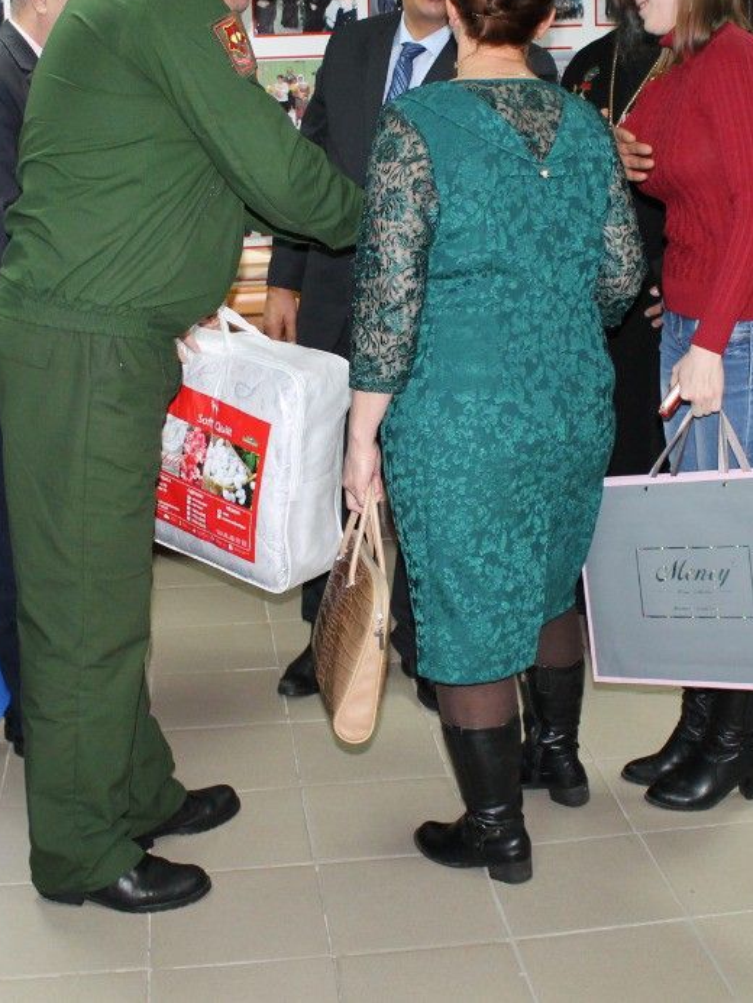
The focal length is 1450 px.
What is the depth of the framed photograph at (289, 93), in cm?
434.0
